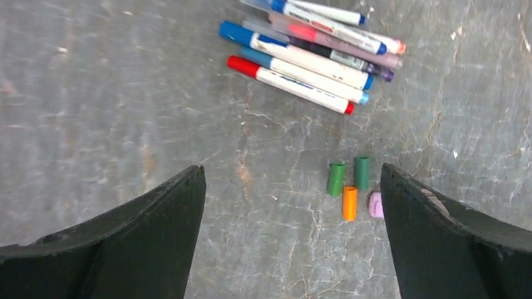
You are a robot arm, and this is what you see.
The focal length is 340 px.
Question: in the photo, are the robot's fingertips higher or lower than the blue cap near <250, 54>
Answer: In the photo, the robot's fingertips appear lower than the blue cap near <250, 54>.

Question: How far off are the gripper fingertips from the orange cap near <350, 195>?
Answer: The fingertips are 0.182 m from the orange cap near <350, 195>.

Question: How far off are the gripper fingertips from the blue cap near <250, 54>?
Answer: The fingertips are 0.184 m from the blue cap near <250, 54>.

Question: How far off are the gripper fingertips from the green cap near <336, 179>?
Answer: The fingertips are 0.176 m from the green cap near <336, 179>.

